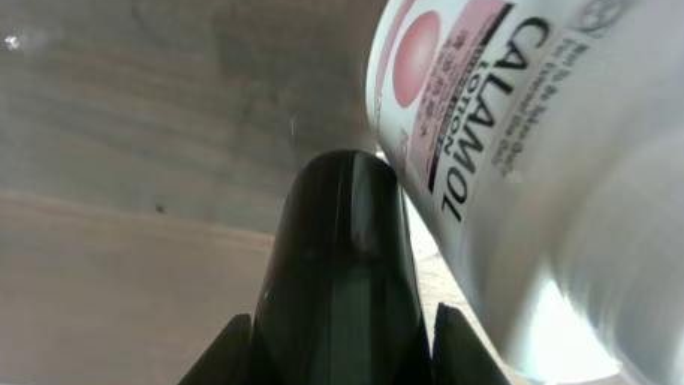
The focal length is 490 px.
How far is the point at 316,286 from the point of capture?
0.084 meters

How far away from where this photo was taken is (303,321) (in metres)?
0.079

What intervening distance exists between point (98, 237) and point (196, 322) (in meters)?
0.053

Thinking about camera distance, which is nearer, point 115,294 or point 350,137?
point 350,137

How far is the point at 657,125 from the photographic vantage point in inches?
2.53

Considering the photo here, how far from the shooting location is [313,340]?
76mm

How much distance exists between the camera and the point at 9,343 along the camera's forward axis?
0.192m

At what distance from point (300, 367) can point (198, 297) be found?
127 mm

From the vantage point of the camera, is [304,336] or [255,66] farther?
[255,66]

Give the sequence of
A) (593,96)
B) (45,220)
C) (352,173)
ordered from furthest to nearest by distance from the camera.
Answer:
(45,220)
(352,173)
(593,96)

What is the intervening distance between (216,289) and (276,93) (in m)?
0.083

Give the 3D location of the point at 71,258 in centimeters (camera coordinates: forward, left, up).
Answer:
(17.4, 9.9, -2.4)

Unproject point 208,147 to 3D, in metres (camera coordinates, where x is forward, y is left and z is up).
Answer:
(0.157, 0.044, 0.015)

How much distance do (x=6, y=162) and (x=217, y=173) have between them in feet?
0.224

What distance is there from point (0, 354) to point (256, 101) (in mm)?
153

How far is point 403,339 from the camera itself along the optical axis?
80 millimetres

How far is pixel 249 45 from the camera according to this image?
0.463ft

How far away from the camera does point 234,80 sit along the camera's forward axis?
0.479 ft

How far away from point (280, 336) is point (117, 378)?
6.49 inches

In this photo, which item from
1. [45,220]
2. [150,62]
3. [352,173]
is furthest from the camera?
[45,220]

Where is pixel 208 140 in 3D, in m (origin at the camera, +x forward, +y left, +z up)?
(0.155, 0.043, 0.017)

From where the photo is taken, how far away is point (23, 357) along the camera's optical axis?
196 millimetres
